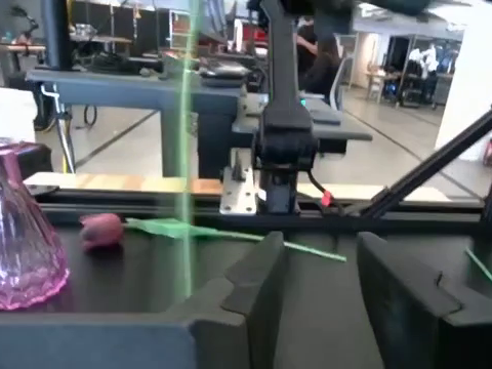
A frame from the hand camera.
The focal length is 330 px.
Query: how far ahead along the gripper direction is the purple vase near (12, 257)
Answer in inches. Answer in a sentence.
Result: Moving straight along its axis, the tool tip reaches the level of the purple vase near (12, 257) after 5.6 in.
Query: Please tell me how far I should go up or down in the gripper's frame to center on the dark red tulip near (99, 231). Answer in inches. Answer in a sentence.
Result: For the arm to point straight at the dark red tulip near (99, 231), its up/down shift in the gripper's frame is 4.7 in down.
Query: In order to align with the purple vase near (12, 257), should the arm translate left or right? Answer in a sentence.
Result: Aligning the TCP with the purple vase near (12, 257) requires a shift to the left.
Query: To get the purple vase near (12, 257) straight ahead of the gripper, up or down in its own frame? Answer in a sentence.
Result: In the gripper's frame, pointing straight at the purple vase near (12, 257) requires the gripper to move down.
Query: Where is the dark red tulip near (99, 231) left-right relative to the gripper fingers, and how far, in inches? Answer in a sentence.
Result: Centering the tool tip on the dark red tulip near (99, 231) calls for a sideways translation of 9.0 in to the left.
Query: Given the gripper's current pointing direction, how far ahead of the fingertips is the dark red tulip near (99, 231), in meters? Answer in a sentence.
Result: Projected onto the approach axis, the distance from the fingertips to the dark red tulip near (99, 231) comes to 0.236 m.
